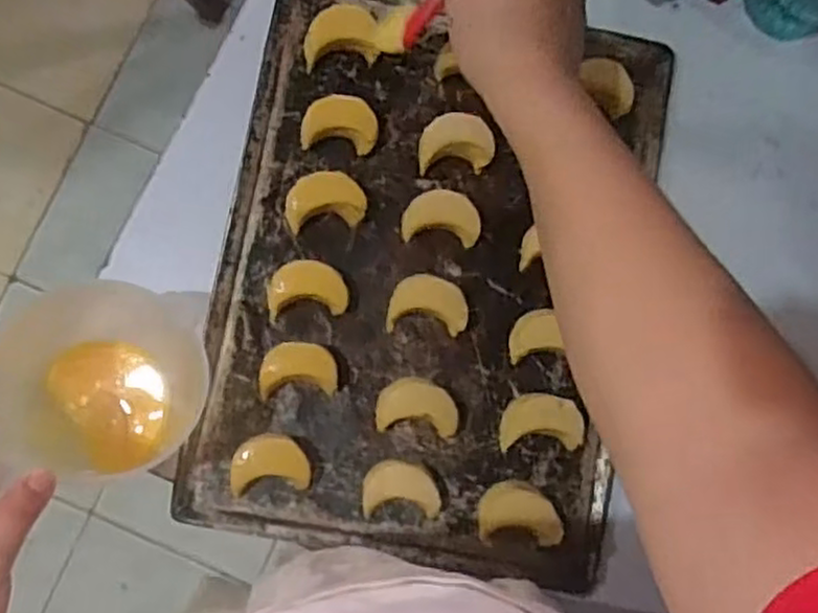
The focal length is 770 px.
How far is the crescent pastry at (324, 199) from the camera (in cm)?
60.6
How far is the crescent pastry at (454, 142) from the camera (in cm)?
61.6
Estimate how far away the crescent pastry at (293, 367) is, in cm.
58.6
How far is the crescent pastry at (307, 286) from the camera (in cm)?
59.7
